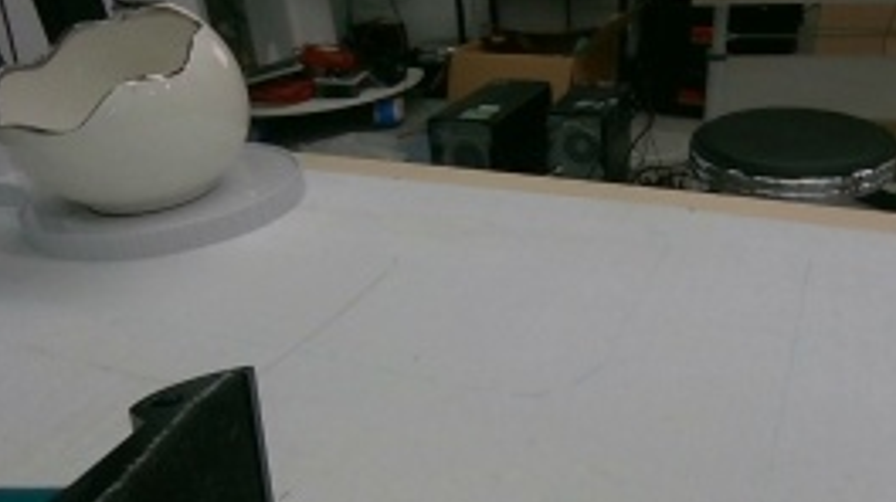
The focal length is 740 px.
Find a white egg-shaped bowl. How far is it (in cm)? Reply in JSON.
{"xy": [120, 117], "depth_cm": 37.7}
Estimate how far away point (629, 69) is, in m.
2.834
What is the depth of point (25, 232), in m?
0.435
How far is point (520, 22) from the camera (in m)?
3.160
